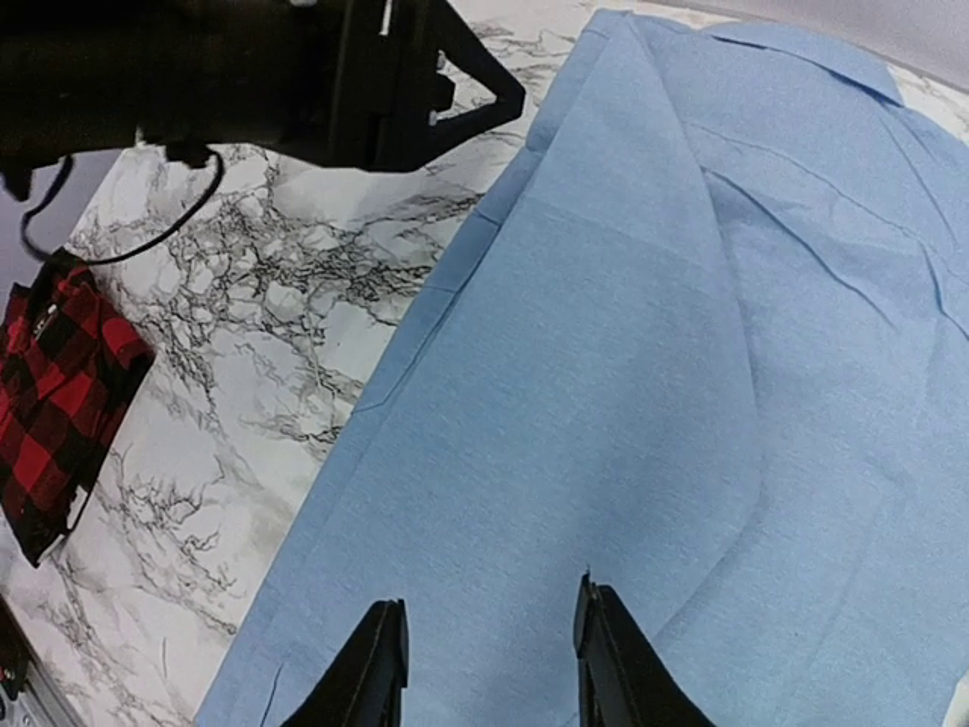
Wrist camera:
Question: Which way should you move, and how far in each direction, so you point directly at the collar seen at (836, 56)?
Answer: Right by 24.3 centimeters and up by 16.0 centimeters.

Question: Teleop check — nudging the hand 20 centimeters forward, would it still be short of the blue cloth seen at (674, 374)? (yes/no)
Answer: No.

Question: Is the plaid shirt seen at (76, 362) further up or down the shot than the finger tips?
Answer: Up.

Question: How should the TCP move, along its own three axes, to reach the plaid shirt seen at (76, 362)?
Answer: Left by 31.4 centimeters, down by 6.0 centimeters and forward by 23.8 centimeters.

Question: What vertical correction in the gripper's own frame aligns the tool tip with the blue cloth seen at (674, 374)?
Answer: Down by 2.2 centimeters.

